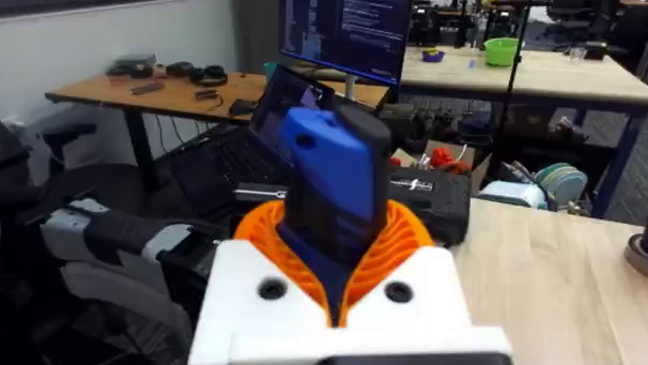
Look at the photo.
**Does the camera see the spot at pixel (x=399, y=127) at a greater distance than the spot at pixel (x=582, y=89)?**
yes

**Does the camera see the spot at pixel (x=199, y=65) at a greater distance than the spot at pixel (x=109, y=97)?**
yes

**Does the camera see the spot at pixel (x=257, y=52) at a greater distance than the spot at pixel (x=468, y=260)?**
yes

